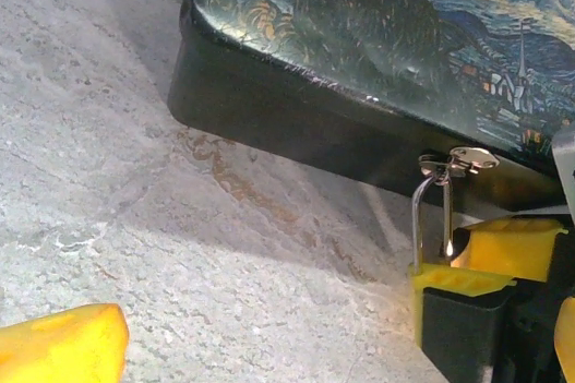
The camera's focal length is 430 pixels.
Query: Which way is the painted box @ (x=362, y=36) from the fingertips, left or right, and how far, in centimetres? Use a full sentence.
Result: The lateral offset of the painted box from the gripper fingertips is 0.8 centimetres to the right.
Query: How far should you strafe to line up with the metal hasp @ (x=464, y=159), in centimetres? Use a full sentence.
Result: The side-to-side move that centers the gripper on the metal hasp @ (x=464, y=159) is 5.2 centimetres to the right.
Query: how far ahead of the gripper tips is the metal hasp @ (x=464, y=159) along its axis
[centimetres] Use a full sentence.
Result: Depth-wise, along the approach, the metal hasp @ (x=464, y=159) lies in front of the fingers by 9.2 centimetres.
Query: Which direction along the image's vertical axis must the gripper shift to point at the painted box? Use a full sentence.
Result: To line up on the painted box, the camera view shows the gripper should go up.
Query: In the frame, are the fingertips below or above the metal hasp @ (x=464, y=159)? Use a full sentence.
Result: The fingertips appear below the metal hasp @ (x=464, y=159) in the frame.
